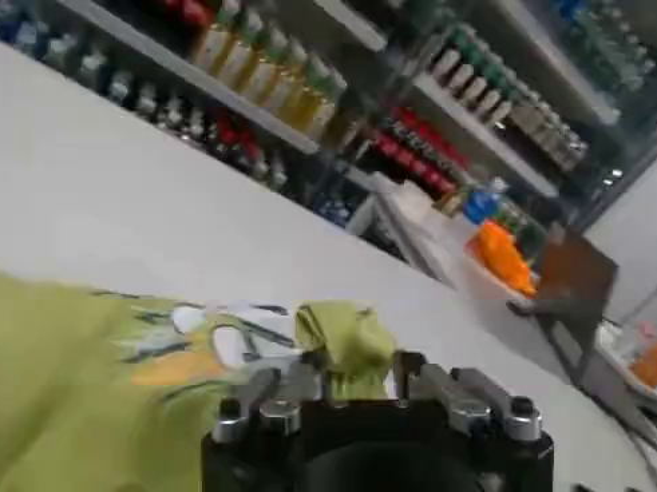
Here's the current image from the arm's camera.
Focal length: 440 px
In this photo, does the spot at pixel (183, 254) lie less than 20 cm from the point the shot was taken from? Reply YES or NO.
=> NO
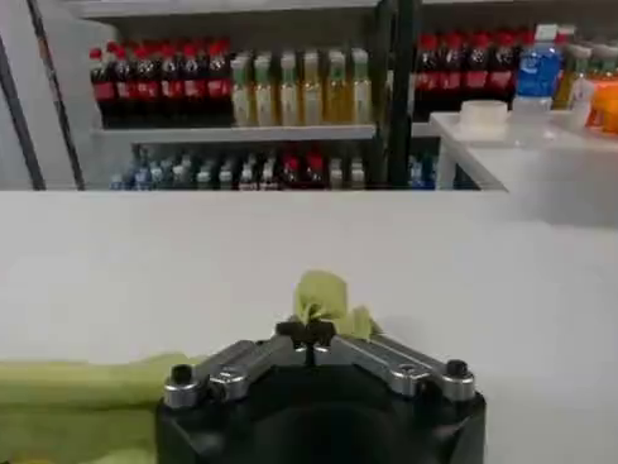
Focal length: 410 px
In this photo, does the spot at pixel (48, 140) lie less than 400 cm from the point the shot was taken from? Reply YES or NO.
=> YES
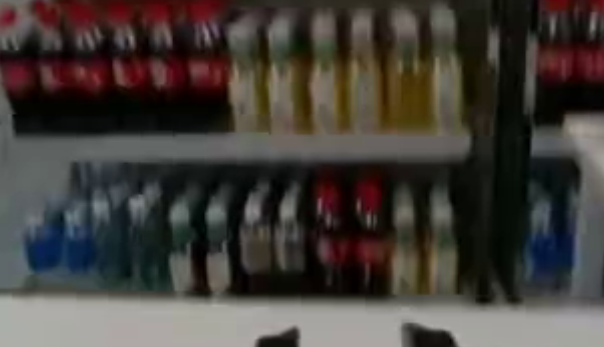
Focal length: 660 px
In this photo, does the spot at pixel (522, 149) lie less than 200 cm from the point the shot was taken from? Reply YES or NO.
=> YES
